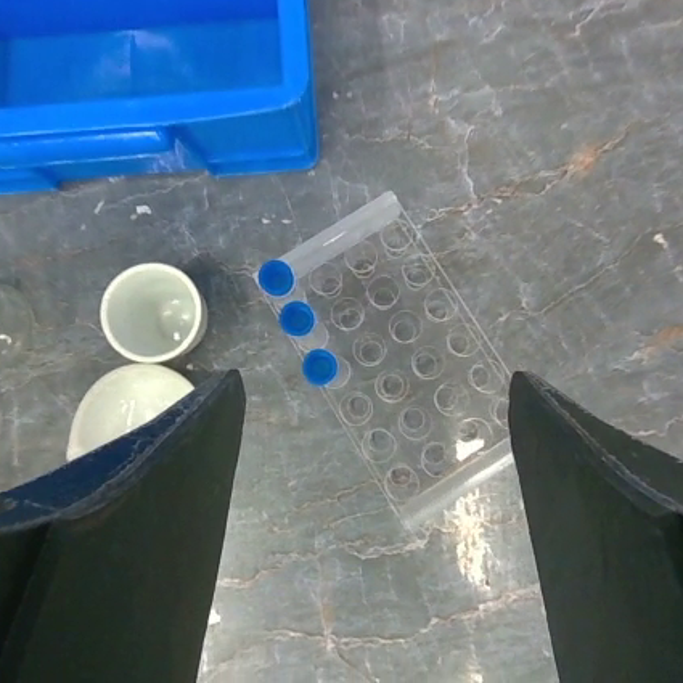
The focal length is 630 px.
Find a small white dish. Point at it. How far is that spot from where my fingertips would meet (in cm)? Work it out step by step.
Where the fingertips would meet: pixel (375, 386), depth ≈ 14.9 cm
Small white dish: pixel (127, 394), depth ≈ 29.1 cm
Ahead = object depth − fingertip depth = 29.1 − 14.9 = 14.2 cm
Right of the fingertips ≈ -11.7 cm
Down from the fingertips ≈ 2.4 cm
Distance = √(ahead² + right² + down²) = √(14.2² + (-11.7)² + 2.4²) = 18.6 cm
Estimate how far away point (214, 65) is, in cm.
33.2
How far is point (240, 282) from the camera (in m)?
0.319
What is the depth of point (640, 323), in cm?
31.5
